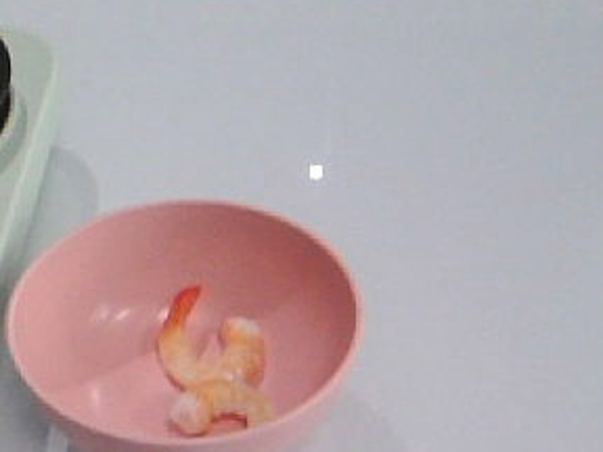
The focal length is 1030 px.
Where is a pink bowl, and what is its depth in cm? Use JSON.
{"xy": [86, 308], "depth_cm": 42.2}
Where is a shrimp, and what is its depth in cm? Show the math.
Location: (212, 400)
Opposite edges: (171, 412), (264, 397)
Span in the image = √((264 - 171)² + (412 - 397)²) = 94 px
Real span ≈ 3.7 cm
Distance = focal length × real span / span in the image = 1030 × 3.7 / 94 = 40.5 cm
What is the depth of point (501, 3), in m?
0.649
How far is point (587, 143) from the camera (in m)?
0.540
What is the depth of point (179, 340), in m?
0.424
